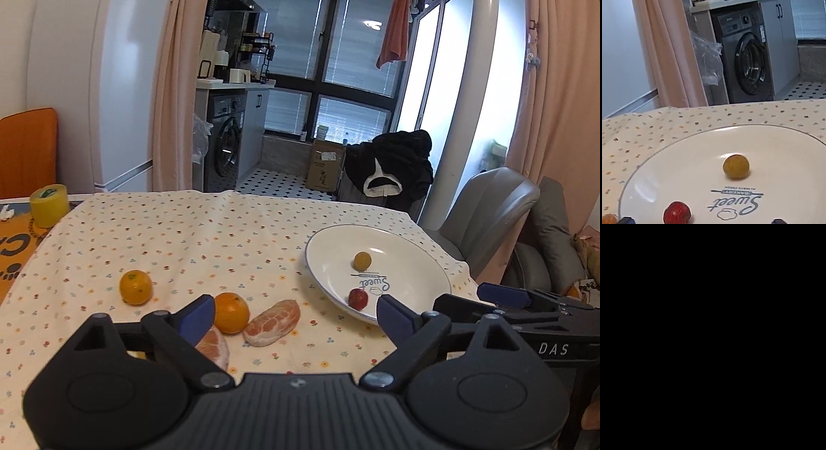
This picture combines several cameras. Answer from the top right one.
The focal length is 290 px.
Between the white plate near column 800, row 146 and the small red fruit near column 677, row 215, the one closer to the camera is the small red fruit.
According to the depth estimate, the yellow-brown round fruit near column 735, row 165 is 29.5 centimetres from the camera.
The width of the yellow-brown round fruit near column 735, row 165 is 2.8 centimetres.
